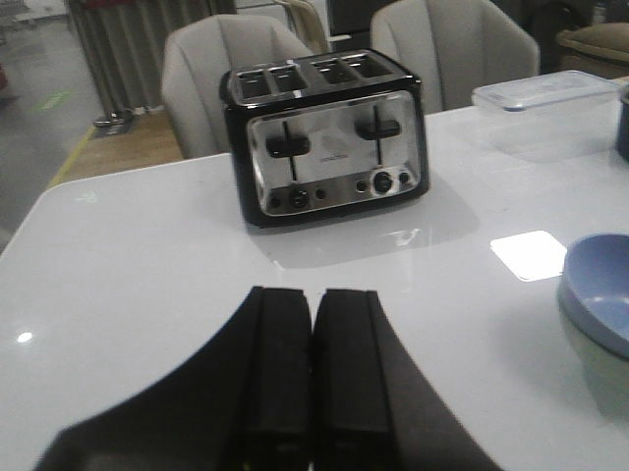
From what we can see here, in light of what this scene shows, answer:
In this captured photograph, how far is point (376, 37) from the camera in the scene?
1380mm

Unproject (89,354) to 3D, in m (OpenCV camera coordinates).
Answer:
(-0.225, 0.141, 0.484)

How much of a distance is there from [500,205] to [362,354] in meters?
0.600

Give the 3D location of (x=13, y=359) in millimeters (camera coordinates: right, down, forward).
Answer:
(-305, 148, 491)

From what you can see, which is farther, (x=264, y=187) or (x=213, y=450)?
(x=264, y=187)

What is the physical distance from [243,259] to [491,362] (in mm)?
310

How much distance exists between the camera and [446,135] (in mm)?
867

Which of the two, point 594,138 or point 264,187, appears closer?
point 264,187

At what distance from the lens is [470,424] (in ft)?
1.207

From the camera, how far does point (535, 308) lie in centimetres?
46.6

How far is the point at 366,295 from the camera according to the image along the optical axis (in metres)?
0.112

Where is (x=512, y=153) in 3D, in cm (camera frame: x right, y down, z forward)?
(31.4, -9.6, 77.1)

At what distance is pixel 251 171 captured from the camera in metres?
0.601

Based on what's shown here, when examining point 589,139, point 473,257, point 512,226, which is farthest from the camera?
point 589,139

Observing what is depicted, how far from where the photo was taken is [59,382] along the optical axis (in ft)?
1.495

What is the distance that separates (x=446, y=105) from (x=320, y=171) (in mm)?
1036

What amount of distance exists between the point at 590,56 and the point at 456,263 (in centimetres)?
171.0

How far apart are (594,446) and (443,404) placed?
344 mm

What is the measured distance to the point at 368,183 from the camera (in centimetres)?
63.5

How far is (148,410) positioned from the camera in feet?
0.223

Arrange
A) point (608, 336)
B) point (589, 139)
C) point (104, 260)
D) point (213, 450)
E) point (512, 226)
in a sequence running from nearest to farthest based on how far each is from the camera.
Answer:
point (213, 450)
point (608, 336)
point (512, 226)
point (104, 260)
point (589, 139)

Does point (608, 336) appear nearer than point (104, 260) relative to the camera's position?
Yes

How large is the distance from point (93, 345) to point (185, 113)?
978mm
